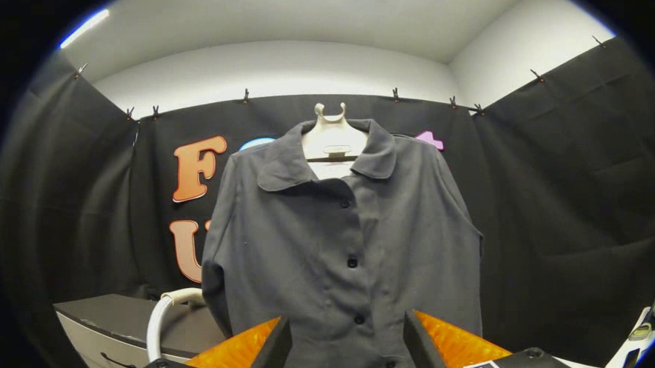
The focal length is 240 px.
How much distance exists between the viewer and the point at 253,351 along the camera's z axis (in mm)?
85

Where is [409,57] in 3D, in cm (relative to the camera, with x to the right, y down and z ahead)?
(68.9, -134.9, 182.4)

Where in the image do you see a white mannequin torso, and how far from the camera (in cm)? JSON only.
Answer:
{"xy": [330, 142], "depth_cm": 44.3}

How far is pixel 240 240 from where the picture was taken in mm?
334

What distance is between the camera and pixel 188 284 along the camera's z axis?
0.88 m

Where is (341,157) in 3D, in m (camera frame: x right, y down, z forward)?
(0.025, -0.054, 0.423)

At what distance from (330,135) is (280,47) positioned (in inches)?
65.60

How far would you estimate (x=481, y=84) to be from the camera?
1.49 m

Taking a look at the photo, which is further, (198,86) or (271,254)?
(198,86)

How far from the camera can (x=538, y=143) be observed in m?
0.85

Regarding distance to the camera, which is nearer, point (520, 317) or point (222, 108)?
point (520, 317)

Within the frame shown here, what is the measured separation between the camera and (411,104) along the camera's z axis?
1.22m

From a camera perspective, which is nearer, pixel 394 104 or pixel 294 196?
pixel 294 196

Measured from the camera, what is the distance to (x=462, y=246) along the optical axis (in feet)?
1.07

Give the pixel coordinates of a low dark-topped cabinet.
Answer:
(109, 328)

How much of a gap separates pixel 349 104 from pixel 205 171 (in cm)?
79.3

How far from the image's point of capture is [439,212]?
14.58 inches

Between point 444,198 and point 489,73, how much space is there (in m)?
1.84

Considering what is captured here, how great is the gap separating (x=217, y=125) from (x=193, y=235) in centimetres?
63.4

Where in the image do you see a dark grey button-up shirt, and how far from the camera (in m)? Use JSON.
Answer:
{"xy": [339, 261], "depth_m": 0.327}
